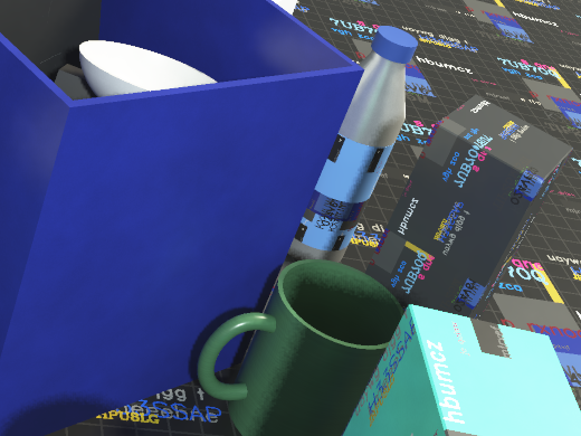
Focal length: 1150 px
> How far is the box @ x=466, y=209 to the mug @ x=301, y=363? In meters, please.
0.130
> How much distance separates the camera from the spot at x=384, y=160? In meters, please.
0.838
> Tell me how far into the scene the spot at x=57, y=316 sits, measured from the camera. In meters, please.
0.579
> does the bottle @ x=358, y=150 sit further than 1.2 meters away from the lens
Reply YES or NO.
NO
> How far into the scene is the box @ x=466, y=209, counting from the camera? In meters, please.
0.667
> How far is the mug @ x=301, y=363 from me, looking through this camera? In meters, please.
0.651
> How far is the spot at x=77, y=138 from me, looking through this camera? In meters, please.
0.508
